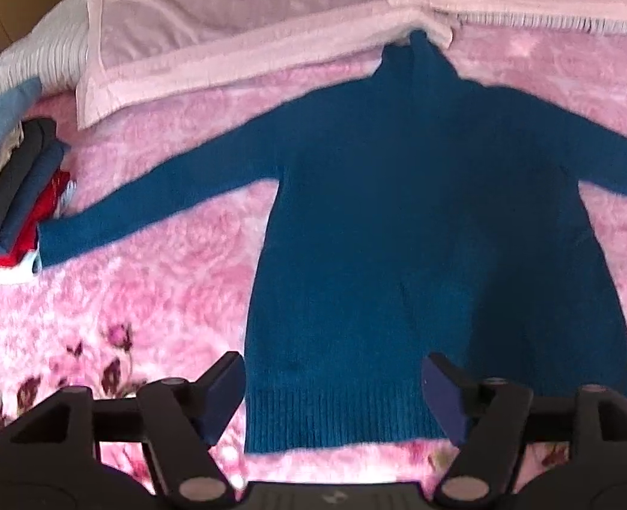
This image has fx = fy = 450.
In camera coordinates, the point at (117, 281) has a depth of 59.3 centimetres.
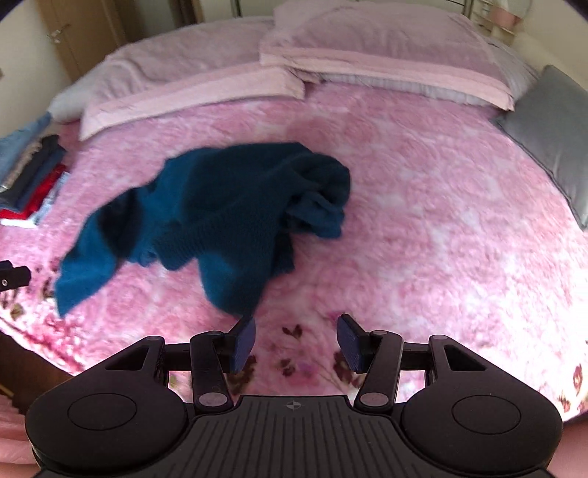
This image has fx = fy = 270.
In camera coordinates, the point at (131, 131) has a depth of 67.1 centimetres.
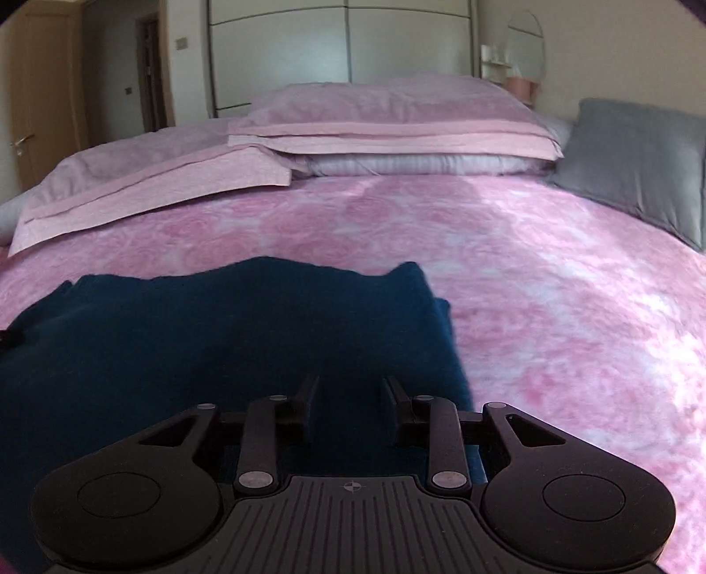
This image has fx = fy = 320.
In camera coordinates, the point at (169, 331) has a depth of 18.0 centimetres.
